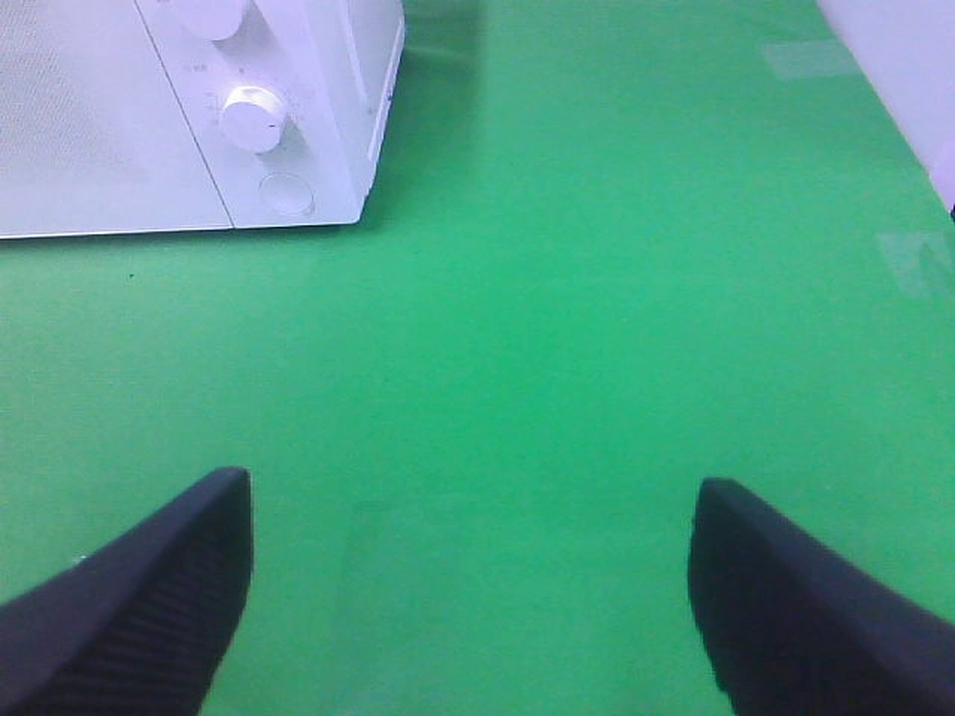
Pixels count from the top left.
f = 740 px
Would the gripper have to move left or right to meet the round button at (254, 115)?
left
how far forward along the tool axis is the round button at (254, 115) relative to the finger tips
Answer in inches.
14.1
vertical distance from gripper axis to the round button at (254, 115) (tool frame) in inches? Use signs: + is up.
1.3
